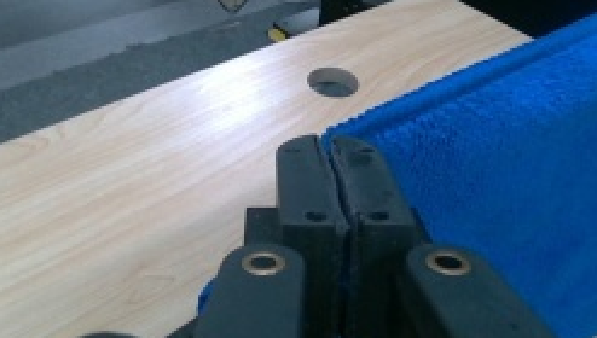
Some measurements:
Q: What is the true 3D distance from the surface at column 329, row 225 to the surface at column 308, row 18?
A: 69.2 inches
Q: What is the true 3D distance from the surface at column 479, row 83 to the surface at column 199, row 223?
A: 10.1 inches
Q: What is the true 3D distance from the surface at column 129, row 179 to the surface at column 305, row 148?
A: 12.2 inches
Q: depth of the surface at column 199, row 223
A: 14.5 inches
